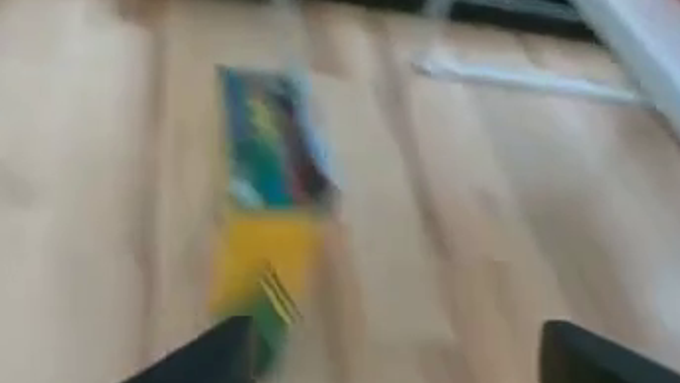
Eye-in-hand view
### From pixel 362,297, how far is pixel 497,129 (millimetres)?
Around 187mm, point to point.

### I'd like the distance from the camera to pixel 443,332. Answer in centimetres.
Roughly 29.0cm from the viewpoint.

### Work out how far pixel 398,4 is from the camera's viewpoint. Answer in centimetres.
The camera is 51.1cm from pixel 398,4.

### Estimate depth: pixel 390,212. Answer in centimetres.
It's about 34.2cm away.

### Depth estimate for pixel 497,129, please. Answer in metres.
About 0.429m.

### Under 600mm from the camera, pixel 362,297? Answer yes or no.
yes

